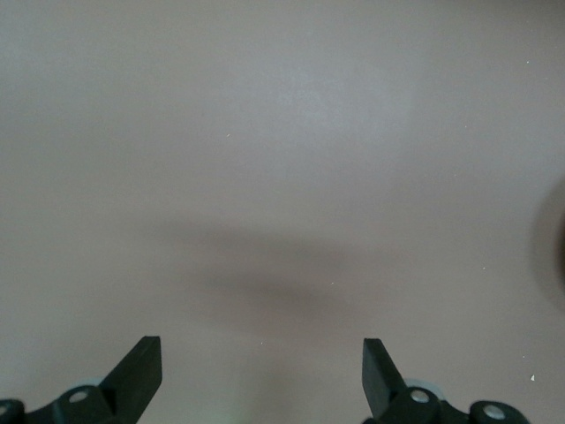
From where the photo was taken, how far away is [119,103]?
1.753ft

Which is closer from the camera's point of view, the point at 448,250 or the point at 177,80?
the point at 177,80

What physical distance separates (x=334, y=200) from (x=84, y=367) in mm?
537

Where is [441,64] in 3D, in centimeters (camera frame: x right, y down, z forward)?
(23.7, -23.0, 51.3)

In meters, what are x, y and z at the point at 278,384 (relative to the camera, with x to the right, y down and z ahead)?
(-0.012, 0.302, 0.609)

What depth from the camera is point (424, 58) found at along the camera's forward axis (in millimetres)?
513

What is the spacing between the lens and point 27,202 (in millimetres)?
564

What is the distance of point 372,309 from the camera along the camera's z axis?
1.904 feet

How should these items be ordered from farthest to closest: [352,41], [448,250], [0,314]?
1. [0,314]
2. [448,250]
3. [352,41]

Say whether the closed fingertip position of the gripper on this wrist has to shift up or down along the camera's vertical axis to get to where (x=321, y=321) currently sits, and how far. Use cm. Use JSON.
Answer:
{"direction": "down", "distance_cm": 11.9}

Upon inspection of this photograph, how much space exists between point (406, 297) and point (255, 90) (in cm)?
41.7

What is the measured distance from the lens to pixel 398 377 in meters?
0.116

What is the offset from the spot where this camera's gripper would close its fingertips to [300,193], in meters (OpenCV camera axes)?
(0.035, -0.099, 0.384)

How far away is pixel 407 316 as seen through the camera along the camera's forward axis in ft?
1.909

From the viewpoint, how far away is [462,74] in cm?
51.5

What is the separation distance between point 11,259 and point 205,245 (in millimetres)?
337

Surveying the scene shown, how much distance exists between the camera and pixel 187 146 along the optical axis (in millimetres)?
542

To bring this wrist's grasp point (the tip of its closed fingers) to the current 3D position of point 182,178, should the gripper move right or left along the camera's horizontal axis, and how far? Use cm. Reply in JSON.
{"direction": "left", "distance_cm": 15.5}

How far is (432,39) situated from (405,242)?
31.3 centimetres

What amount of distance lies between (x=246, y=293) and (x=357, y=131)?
32.1 cm

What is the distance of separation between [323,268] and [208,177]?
240 millimetres

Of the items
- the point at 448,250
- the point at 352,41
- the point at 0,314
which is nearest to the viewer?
the point at 352,41

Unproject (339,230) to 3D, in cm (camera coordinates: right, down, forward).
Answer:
(8.8, 2.5, 55.8)

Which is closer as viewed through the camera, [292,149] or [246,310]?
[292,149]

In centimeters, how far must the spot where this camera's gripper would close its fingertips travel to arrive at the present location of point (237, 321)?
44.7

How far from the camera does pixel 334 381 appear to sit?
60.5 centimetres
